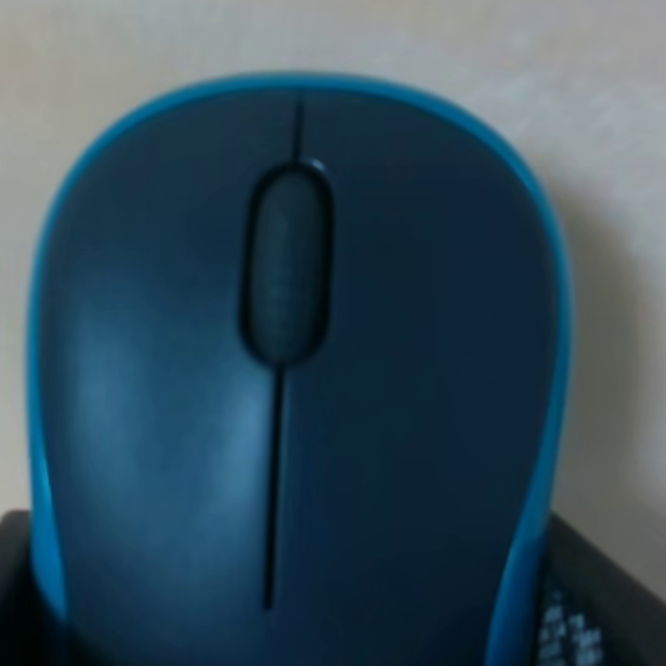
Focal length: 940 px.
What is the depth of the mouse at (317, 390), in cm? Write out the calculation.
Actual span ≈ 5.7 cm
Edge pixels: (28, 390), (564, 390)
Span in the image = 564 − 28 = 536 px
Distance = focal length × actual span / span in the image = 940 × 5.7 / 536 = 10.0 cm
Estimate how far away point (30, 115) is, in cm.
15.1
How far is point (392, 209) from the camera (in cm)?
10.0
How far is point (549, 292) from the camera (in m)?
0.10
